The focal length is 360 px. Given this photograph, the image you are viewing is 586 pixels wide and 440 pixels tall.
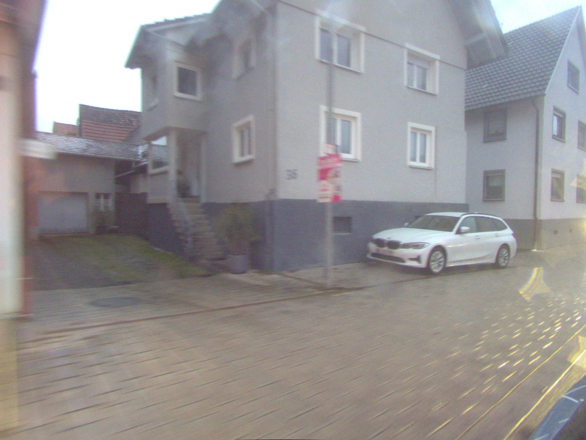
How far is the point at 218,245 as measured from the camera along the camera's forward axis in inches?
448

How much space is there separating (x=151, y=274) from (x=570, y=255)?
1470cm

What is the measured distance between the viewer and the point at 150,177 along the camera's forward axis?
14.0m

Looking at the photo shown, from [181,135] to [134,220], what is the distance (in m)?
5.87

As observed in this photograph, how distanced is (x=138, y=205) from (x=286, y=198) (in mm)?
12742

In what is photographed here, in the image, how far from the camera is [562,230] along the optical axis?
17487 millimetres

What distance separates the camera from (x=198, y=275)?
8855mm

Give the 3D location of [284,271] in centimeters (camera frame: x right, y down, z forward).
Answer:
(-23, 117, 869)

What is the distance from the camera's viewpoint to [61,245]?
14274mm

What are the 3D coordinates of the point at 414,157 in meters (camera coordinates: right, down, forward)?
(3.82, -1.90, 11.57)

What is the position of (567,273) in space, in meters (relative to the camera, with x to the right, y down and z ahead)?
(6.83, 1.29, 9.29)

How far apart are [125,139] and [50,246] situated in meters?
14.7

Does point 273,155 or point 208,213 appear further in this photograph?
point 208,213

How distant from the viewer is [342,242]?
9679 millimetres

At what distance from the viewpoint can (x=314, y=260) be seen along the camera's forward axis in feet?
30.1

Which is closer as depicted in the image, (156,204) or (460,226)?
(460,226)

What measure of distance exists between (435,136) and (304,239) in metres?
5.98

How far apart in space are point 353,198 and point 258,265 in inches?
121

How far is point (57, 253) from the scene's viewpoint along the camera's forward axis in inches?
466

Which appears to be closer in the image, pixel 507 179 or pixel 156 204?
pixel 156 204

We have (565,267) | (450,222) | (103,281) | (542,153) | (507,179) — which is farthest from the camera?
(507,179)

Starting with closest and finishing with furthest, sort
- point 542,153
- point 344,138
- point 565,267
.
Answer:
point 344,138 → point 565,267 → point 542,153

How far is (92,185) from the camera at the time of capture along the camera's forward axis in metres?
18.6
